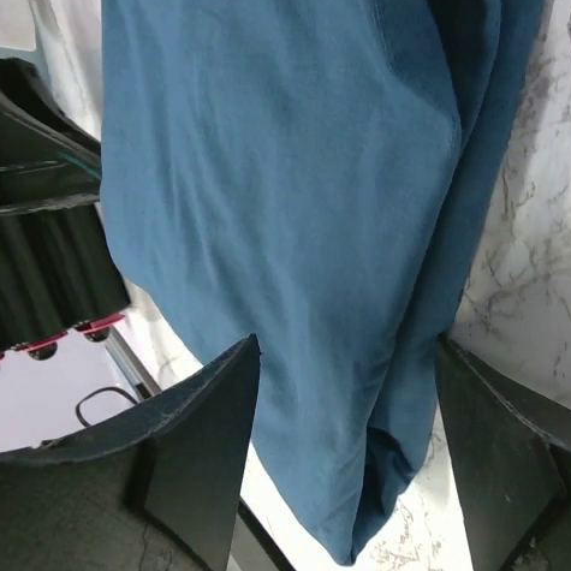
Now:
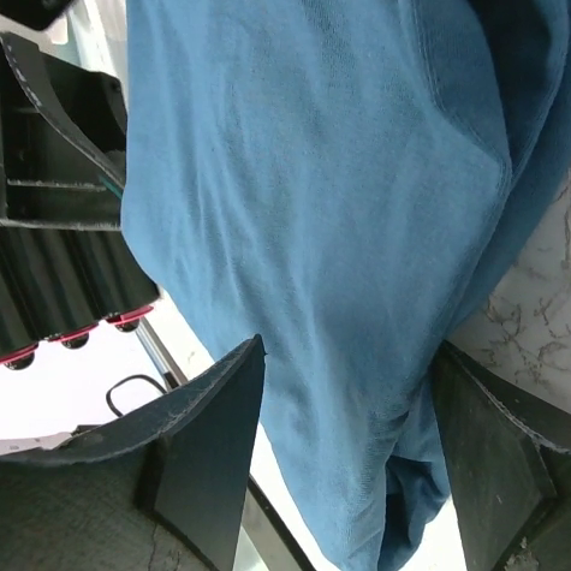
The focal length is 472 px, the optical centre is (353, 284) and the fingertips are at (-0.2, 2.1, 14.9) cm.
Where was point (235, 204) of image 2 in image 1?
[210, 189]
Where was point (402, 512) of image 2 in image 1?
[375, 479]
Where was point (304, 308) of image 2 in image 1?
[279, 284]
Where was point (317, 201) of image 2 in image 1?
[288, 178]
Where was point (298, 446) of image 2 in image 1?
[275, 419]
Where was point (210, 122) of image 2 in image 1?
[185, 110]
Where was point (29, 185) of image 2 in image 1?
out of view
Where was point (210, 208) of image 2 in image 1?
[185, 195]
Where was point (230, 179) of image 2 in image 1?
[205, 164]
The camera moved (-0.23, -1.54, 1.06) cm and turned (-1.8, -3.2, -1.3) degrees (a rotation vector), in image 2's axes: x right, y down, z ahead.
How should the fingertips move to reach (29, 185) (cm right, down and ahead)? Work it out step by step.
Match in image 1: out of view, so can't triangulate
Depth by eye ≈ 25.8 cm
Right of the camera ≈ -18.0 cm
Down from the camera ≈ -5.5 cm
Offset = (right, down, depth) - fingertips = (-18.0, -5.5, 25.8) - (-0.2, 2.1, 14.9) = (-17.8, -7.6, 10.9) cm
Would closing now pinch that exact spot? no
